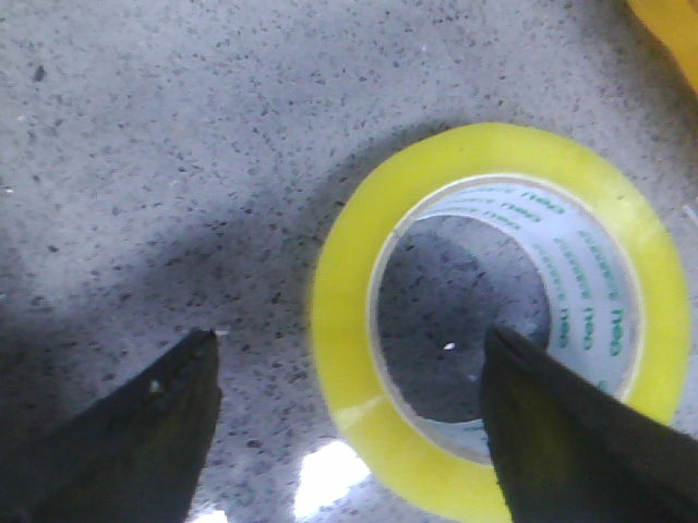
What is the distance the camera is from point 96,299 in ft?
0.59

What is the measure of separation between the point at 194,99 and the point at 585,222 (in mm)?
140

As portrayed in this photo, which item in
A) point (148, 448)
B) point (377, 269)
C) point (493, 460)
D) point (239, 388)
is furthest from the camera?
point (239, 388)

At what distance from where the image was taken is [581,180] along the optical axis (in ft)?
0.54

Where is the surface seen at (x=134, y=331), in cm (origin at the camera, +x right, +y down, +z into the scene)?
(-7.1, 3.1, 17.9)

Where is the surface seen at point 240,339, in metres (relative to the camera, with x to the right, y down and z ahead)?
(-0.037, 0.034, 0.184)

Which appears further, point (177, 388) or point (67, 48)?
point (67, 48)

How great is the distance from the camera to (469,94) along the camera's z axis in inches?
8.19

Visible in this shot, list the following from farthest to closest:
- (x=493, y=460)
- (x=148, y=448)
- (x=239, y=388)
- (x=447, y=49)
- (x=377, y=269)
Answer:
(x=447, y=49), (x=239, y=388), (x=377, y=269), (x=493, y=460), (x=148, y=448)

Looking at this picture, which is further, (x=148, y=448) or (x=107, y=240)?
(x=107, y=240)

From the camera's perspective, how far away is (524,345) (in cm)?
10.3

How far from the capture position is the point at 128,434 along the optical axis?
0.234ft

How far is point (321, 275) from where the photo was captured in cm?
15.1

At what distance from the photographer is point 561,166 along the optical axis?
162 mm

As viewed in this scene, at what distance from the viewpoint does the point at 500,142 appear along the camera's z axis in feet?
0.52

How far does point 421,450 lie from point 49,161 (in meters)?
0.15

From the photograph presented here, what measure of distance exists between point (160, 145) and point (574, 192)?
13.8cm

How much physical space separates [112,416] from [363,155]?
14.0 cm

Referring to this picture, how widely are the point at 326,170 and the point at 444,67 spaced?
0.06 m

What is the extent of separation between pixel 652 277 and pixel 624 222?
0.062ft

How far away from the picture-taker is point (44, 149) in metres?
0.18

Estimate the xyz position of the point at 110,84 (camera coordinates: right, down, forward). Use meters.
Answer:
(-0.083, -0.054, 0.190)
